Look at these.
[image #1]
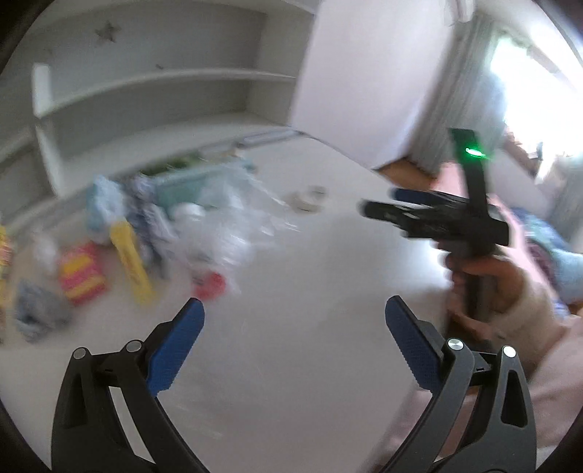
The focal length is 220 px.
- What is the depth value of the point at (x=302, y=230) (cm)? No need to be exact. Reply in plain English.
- I'd estimate 24 cm.
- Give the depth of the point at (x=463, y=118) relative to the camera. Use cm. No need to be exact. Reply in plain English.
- Depth: 183 cm.
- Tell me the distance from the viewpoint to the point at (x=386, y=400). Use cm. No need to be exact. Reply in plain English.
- The camera is 13 cm from the point at (x=386, y=400).
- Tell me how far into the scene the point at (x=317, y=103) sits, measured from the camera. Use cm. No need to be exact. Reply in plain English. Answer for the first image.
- Looks like 74 cm.
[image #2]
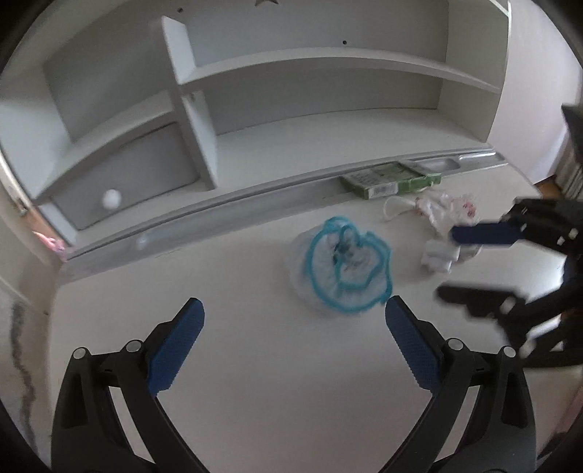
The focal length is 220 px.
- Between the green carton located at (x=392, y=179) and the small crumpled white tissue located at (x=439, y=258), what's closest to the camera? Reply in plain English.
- It's the small crumpled white tissue.
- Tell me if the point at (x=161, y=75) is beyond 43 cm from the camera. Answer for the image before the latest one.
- no
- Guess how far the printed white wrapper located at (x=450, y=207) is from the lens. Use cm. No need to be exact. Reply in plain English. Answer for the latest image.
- Around 18 cm.
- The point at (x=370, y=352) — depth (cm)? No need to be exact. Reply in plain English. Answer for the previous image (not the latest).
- Close to 16 cm.
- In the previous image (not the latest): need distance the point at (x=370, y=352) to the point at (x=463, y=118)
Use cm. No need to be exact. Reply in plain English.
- Somewhere around 305 cm.
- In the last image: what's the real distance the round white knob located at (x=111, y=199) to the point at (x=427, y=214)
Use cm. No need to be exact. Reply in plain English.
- Close to 34 cm.
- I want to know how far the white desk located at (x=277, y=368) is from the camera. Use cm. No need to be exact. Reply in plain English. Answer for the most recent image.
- Around 13 cm.
